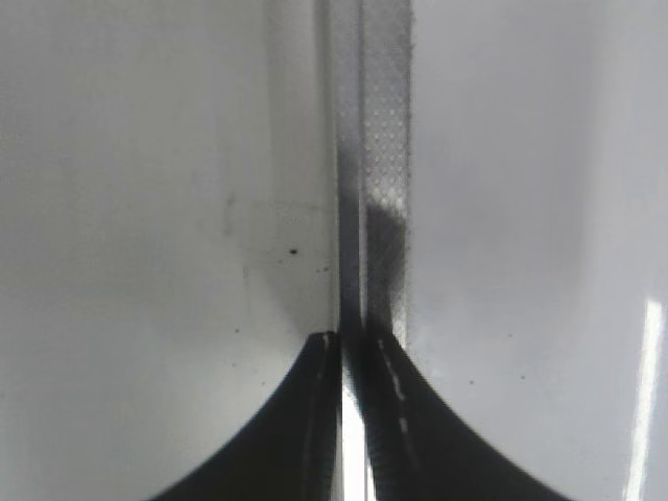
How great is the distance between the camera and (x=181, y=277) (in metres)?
0.12

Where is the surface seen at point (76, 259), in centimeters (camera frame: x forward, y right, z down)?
(11.8, -5.9, 0.6)

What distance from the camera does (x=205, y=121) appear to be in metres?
0.11

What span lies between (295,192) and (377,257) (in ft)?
0.08

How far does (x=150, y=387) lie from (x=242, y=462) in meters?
0.07

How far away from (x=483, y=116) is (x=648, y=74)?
36 millimetres

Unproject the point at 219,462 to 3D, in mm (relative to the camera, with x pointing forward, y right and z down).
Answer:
(70, -15, 31)

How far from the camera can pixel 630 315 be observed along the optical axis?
0.13 metres

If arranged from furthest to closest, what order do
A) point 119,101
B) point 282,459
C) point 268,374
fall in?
point 268,374 > point 119,101 > point 282,459

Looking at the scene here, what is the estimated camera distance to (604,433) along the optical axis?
0.454ft

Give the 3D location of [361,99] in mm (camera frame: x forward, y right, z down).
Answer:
(109, 6, -28)

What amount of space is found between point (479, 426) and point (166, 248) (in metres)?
0.09

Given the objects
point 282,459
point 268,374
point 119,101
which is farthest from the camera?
point 268,374

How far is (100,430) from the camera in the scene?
131 millimetres

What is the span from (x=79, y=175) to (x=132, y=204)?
1.2cm

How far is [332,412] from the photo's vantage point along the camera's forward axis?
0.10 meters

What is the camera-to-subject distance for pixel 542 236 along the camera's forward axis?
122mm

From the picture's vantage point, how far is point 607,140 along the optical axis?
11.6 centimetres

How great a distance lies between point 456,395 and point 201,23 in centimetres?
10.5

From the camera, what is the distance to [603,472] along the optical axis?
0.14 metres

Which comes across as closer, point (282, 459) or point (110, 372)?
point (282, 459)

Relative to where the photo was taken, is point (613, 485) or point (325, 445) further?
point (613, 485)

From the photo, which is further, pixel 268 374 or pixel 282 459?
pixel 268 374
